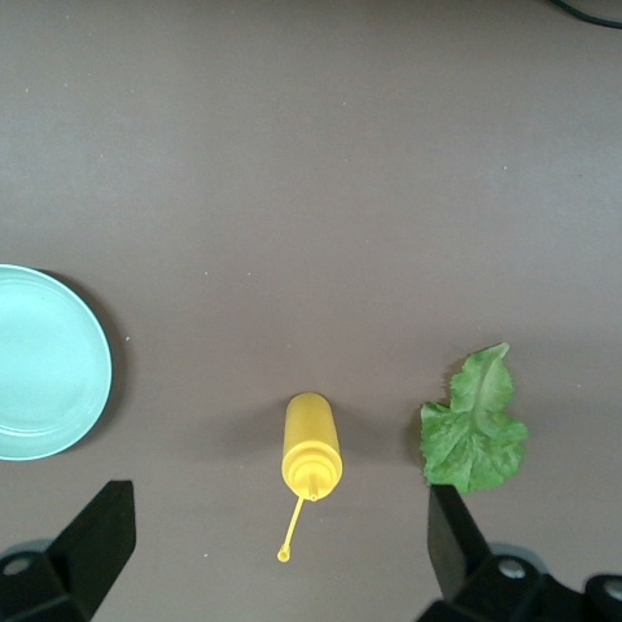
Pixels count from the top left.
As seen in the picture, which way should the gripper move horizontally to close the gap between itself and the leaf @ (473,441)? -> Right.
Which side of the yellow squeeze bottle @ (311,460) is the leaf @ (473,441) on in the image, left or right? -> Right.
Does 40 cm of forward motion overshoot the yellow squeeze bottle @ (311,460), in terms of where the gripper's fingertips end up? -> Yep.
